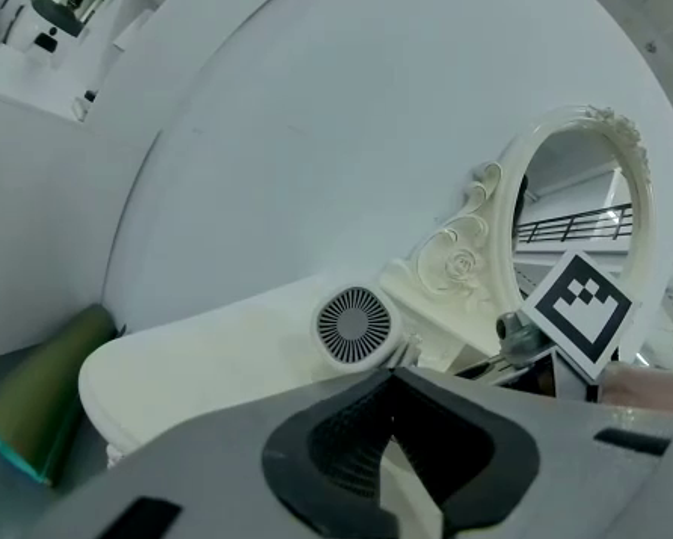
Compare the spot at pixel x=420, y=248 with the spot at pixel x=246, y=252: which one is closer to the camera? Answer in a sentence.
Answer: The spot at pixel x=420, y=248 is closest.
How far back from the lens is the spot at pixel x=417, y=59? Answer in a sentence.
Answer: It's 40.5 centimetres away.
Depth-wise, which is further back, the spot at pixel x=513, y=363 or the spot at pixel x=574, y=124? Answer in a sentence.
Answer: The spot at pixel x=574, y=124 is the farther one.
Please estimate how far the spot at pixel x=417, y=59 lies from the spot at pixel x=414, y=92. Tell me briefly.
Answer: Approximately 10.7 centimetres.
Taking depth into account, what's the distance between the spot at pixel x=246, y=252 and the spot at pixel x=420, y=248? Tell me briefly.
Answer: Roughly 40.3 centimetres.
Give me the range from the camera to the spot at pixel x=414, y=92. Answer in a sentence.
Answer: The spot at pixel x=414, y=92 sits about 41.9 centimetres away.
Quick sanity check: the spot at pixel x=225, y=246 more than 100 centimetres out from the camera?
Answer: no
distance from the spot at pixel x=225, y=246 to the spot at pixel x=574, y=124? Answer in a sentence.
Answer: My estimate is 93.7 centimetres.
